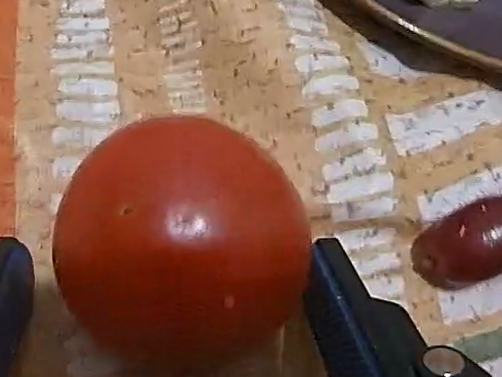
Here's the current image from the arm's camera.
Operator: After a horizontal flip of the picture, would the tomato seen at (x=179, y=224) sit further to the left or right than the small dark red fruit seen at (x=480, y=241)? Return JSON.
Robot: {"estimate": "right"}
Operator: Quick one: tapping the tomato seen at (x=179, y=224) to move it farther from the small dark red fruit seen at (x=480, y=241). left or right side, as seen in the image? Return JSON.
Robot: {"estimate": "right"}
